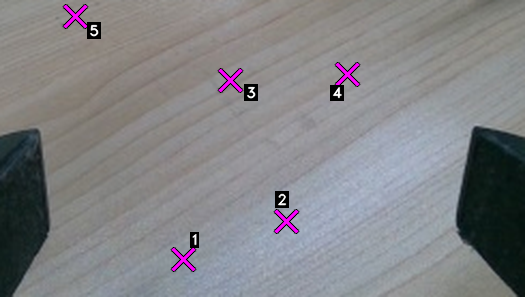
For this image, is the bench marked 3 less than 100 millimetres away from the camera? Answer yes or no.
no
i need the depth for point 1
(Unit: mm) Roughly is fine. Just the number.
148
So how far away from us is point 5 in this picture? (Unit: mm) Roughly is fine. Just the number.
196
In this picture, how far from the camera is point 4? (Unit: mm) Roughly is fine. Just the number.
188
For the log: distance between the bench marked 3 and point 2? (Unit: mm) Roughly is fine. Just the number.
61
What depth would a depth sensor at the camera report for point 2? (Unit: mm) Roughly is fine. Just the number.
157
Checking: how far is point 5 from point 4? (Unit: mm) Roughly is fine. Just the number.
120
